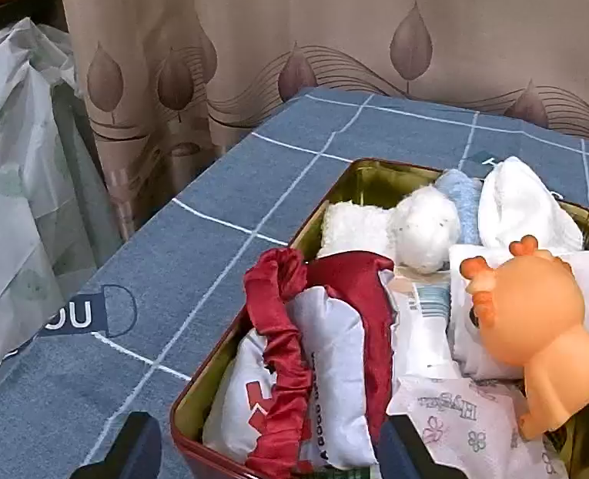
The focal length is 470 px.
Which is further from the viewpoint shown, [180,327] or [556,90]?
[556,90]

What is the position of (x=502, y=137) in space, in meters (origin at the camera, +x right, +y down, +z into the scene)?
(0.213, -0.109, 0.446)

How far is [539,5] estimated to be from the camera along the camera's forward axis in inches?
15.60

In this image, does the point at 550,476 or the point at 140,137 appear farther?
the point at 140,137

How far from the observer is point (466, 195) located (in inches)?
10.67

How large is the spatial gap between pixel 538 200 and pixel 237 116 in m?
0.430

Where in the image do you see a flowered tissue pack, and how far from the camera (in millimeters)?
(477, 441), 156 millimeters

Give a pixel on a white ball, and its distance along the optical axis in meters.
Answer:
(423, 226), 0.238 meters

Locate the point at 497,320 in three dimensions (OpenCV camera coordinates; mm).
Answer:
(80, 30, 172)

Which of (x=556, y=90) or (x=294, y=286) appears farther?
(x=556, y=90)

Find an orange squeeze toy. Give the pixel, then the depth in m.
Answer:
[539,333], 0.164 m

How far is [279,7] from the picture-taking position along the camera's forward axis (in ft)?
1.714

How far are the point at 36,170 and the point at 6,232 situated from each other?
0.323 ft

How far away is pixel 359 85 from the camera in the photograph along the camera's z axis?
1.810ft

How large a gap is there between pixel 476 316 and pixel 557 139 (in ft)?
1.200

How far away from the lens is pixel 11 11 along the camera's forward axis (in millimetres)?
566

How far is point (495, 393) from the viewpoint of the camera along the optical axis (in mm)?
180

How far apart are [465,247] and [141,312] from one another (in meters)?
0.196

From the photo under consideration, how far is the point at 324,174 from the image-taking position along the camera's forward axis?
15.83 inches

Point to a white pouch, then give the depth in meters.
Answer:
[323,380], 0.177 meters

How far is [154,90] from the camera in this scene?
64.7 centimetres

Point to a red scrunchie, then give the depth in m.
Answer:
(283, 370), 0.191 m
